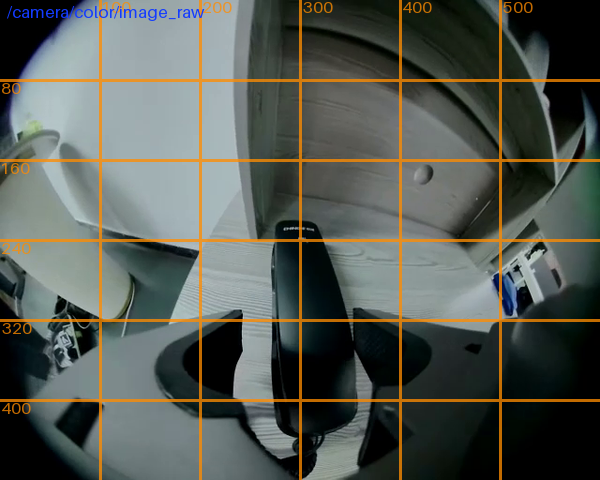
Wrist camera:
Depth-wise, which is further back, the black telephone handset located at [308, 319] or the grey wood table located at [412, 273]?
grey wood table
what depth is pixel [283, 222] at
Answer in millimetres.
155
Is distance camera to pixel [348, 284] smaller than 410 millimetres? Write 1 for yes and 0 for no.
1
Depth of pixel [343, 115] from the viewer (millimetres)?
172
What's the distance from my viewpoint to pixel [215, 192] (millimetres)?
321
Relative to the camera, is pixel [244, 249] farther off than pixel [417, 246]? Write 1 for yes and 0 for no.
0
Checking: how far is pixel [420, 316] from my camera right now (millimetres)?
149
